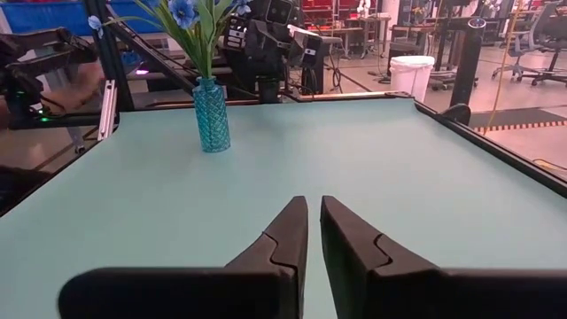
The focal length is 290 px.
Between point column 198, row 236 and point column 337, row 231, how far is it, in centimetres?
It comes to 25.9 cm.
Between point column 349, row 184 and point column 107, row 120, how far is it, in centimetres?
It comes to 52.4 cm.
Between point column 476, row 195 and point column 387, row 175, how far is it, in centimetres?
It comes to 11.1 cm.
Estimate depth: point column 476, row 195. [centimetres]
Its depth is about 36.2 cm.
